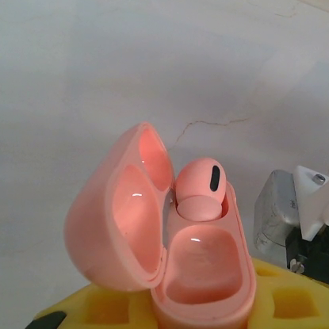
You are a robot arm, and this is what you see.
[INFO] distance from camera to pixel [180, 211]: 84mm
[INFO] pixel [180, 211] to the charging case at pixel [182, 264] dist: 16mm
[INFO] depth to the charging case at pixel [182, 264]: 72mm
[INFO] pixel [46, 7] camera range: 281mm
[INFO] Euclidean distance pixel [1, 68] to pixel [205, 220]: 215mm
